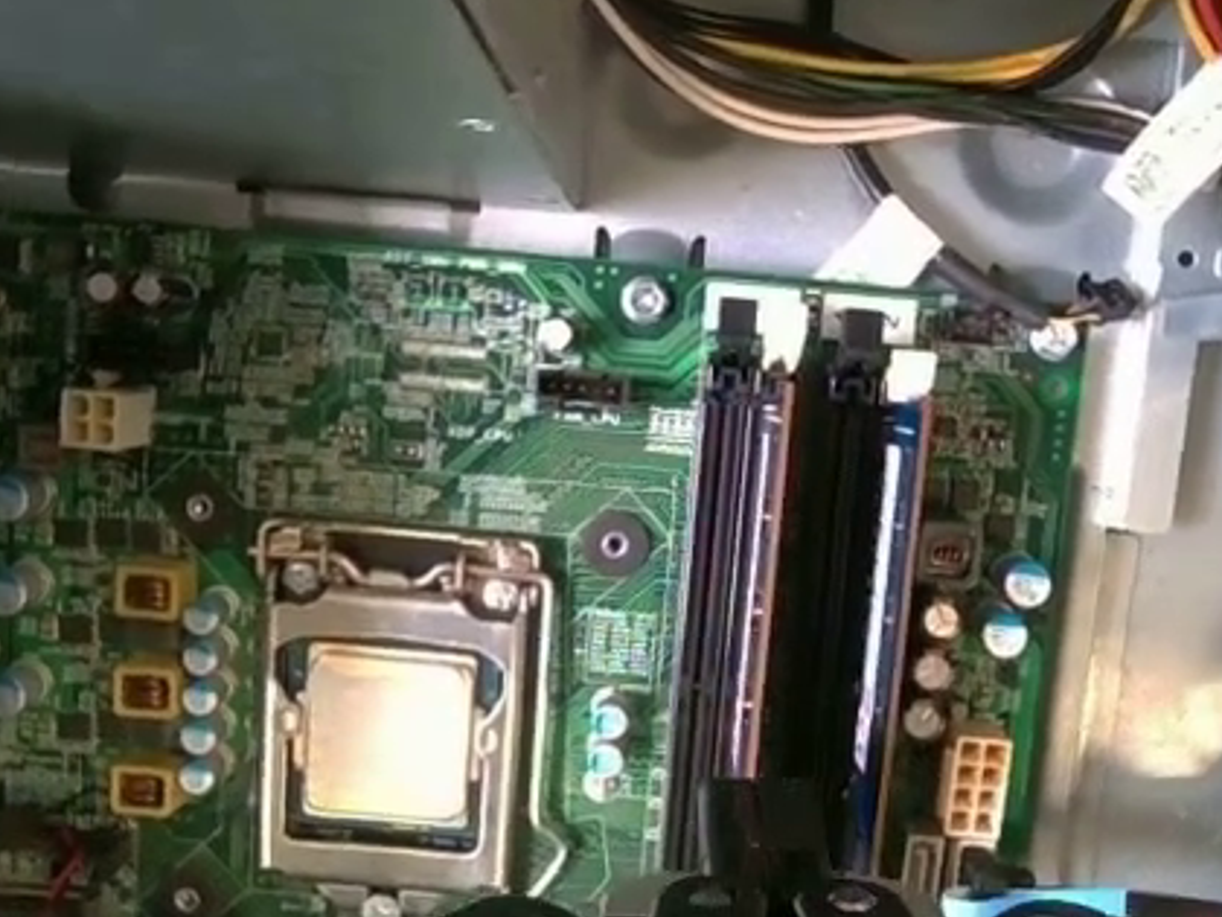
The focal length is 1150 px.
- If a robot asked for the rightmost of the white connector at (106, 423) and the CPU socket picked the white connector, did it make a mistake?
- yes
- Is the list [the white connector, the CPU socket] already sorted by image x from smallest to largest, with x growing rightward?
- yes
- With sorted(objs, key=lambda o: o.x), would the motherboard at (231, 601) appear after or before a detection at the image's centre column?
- before
